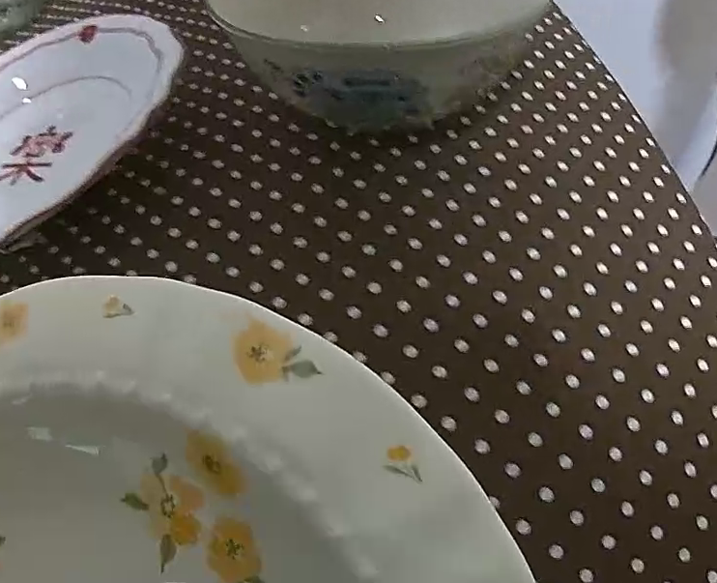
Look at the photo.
the spot at (x=231, y=217) observed depth = 9.0 inches.
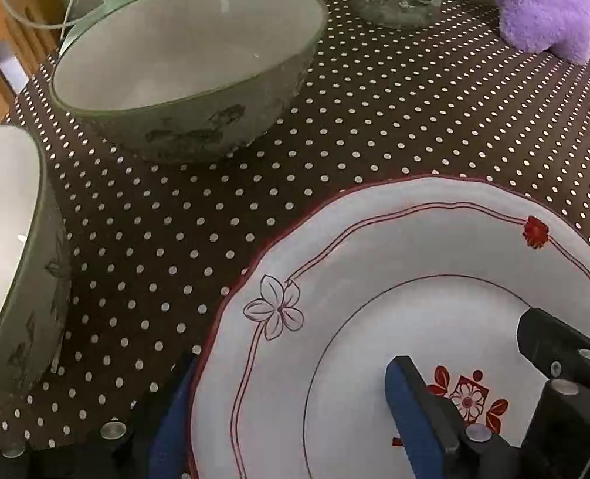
the spot at (x=580, y=338) observed depth = 3.3 inches.
